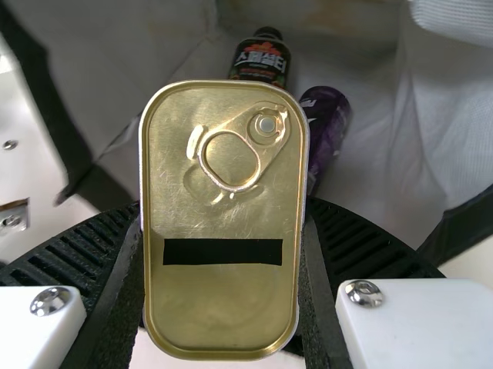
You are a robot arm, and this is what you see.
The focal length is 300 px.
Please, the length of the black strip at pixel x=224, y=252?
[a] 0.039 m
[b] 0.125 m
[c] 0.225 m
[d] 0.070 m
a
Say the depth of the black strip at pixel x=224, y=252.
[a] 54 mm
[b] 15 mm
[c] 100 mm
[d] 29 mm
c
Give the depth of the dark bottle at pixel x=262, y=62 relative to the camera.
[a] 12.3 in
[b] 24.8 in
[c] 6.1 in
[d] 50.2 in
a
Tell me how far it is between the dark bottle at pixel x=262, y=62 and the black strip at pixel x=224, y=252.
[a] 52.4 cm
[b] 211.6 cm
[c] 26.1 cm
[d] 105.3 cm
c
